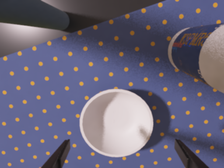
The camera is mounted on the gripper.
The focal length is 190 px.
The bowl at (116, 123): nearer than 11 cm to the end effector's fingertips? Yes
